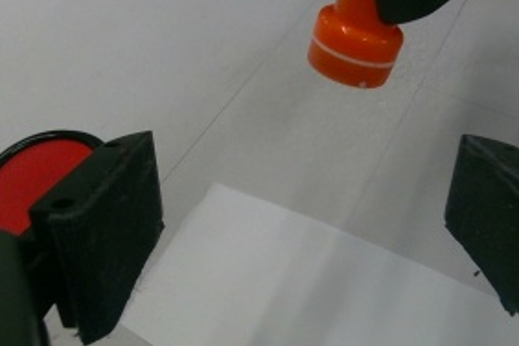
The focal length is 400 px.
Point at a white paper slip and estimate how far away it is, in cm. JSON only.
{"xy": [324, 328], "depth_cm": 16.3}
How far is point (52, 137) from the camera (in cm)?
20.4
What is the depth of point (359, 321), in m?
0.164
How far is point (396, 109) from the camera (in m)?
0.224
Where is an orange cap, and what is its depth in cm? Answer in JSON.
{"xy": [354, 43], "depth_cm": 10.9}
